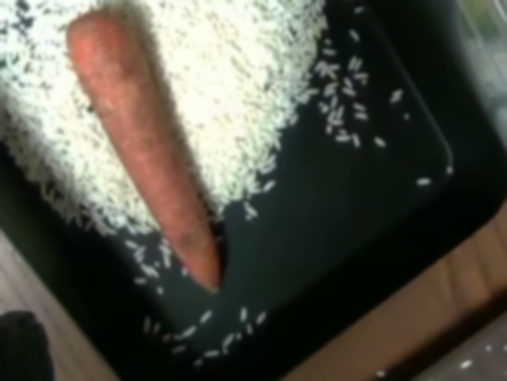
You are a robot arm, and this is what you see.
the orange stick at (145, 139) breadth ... 0.9 inches.
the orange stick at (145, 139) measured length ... 4.7 inches.
